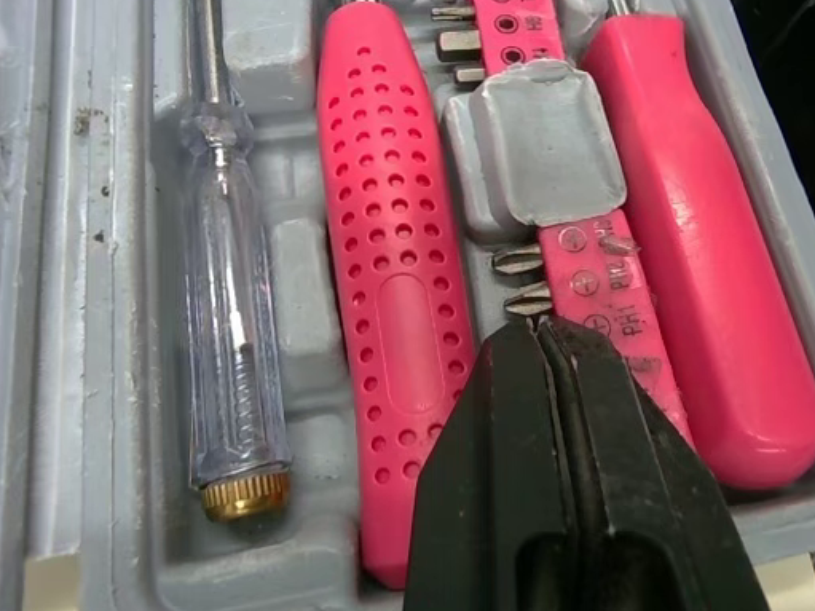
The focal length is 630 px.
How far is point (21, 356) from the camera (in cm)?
9.0
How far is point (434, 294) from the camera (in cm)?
10.3
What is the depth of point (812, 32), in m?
0.21
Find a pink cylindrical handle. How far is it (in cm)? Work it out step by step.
Location: (409, 339)
Edges: (338, 299), (464, 286)
Apparent span = √((464 - 338)² + (299 - 286)²) = 127 px
Physical span ≈ 2.1 cm
Distance = focal length × physical span / apparent span = 630 × 2.1 / 127 = 10.4 cm
